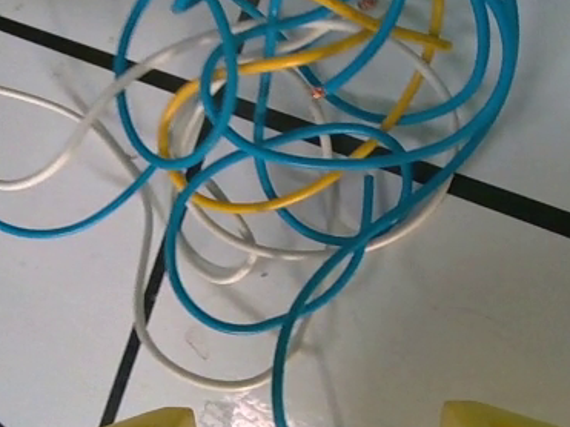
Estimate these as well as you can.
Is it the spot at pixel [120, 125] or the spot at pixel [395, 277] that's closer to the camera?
the spot at pixel [395, 277]
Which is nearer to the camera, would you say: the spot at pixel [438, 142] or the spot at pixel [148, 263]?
the spot at pixel [438, 142]
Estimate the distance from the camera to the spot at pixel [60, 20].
15.9 cm
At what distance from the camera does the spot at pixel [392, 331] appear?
11.1 cm
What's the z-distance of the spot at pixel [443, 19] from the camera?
11.0 cm
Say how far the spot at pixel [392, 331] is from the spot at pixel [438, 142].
3.5 cm
